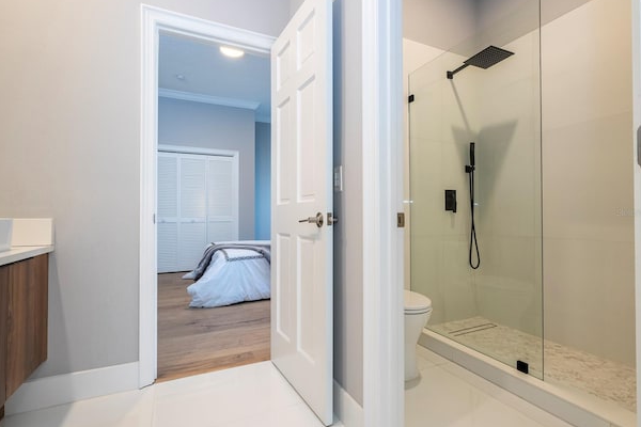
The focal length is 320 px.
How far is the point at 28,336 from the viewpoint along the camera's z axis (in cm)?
134

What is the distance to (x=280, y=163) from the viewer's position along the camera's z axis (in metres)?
1.92

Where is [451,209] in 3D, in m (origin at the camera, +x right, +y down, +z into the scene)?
(1.02, -0.03, 2.51)

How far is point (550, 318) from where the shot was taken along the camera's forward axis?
227 centimetres

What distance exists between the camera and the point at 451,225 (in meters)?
2.52

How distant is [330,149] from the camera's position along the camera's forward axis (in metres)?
1.41

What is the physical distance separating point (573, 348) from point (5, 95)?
11.6ft

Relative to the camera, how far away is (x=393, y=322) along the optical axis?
1.25m

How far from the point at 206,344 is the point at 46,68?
1881 millimetres

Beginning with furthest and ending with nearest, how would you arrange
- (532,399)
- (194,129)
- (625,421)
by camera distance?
(194,129) > (532,399) > (625,421)

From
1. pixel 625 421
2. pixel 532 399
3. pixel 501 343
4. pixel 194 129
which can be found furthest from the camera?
pixel 194 129

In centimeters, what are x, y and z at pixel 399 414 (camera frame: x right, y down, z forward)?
(31, 79, 126)

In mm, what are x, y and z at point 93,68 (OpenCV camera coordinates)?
(-1184, -755, 1625)

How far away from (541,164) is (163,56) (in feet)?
12.6

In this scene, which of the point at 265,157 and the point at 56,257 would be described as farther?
the point at 265,157

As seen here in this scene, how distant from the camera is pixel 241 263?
341cm

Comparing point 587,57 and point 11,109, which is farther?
point 587,57

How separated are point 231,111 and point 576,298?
504 centimetres

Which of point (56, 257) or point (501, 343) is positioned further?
point (501, 343)

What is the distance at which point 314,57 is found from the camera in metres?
1.48

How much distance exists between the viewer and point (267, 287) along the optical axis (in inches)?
136

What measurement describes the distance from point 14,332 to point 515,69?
315 centimetres

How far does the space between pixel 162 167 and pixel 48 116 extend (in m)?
3.55
